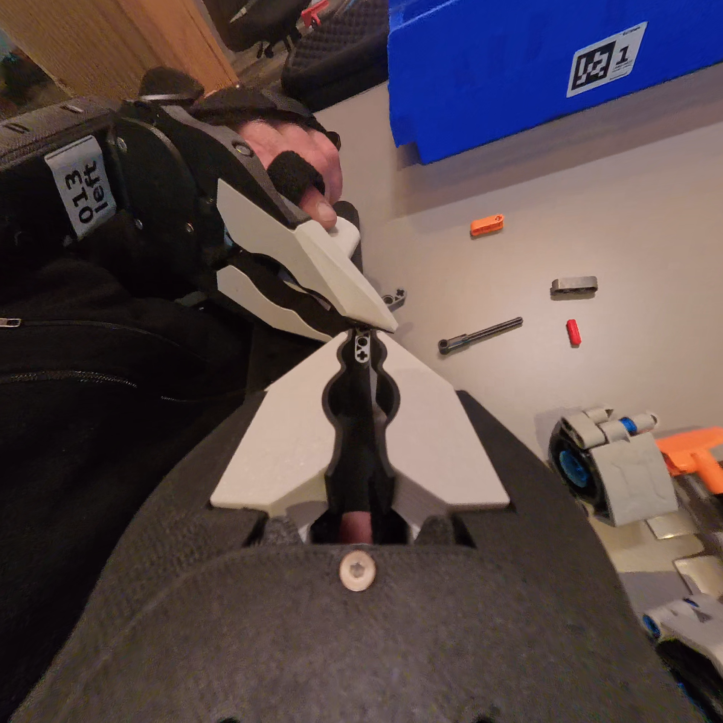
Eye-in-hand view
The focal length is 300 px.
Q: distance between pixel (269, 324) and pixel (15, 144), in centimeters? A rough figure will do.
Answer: Looks like 12 cm.
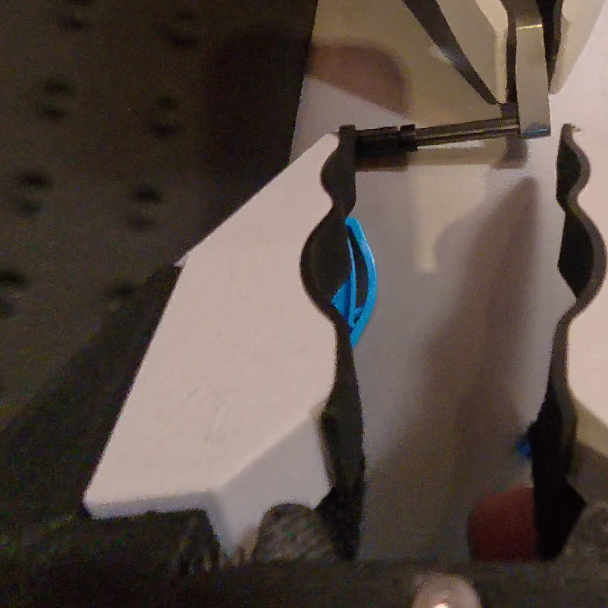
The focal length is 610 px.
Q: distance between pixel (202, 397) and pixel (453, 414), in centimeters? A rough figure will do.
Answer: Looks like 9 cm.
